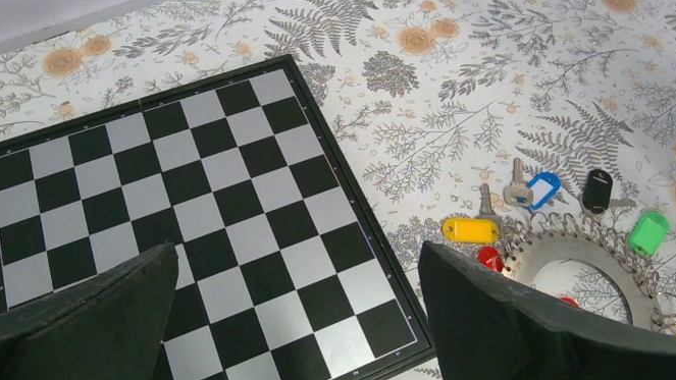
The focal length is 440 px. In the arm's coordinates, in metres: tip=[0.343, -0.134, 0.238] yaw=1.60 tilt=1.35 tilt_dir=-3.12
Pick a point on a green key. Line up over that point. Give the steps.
Green key: pixel (652, 226)
Going straight down, the gripper lands at: (294, 346)
Gap right in the picture ≈ 0.324 m
Gap up in the picture ≈ 0.104 m
Picture right, in the arm's axes = (cos(yaw), sin(yaw)) = (cos(1.60), sin(1.60)) = (-0.029, 1.000)
Picture up, in the arm's axes = (-sin(yaw), cos(yaw)) = (-1.000, -0.029)
Move = gap right × picture right + gap up × picture up = 0.324 × (-0.029, 1.000) + 0.104 × (-1.000, -0.029) = (-0.113, 0.321) m
New position = tip + move = (0.343, -0.134) + (-0.113, 0.321) = (0.230, 0.187) m
Distance to move = √((-0.113)² + 0.321²) = 0.340 m
Lined up already (within 0.02 m)? 0.340 ≥ 0.02, so no
